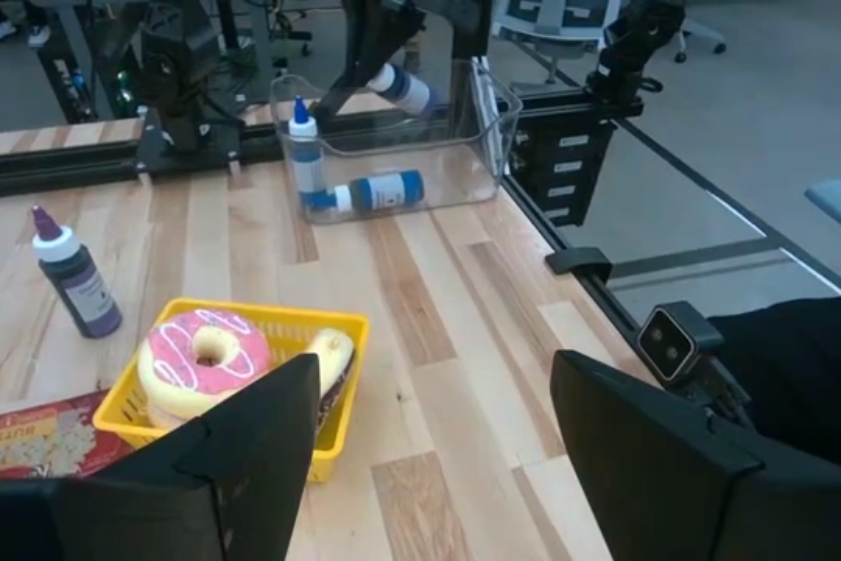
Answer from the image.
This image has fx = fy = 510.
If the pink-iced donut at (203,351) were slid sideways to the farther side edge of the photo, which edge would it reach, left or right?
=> right
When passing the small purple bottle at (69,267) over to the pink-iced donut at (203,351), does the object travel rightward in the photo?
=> yes
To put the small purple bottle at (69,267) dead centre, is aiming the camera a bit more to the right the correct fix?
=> no
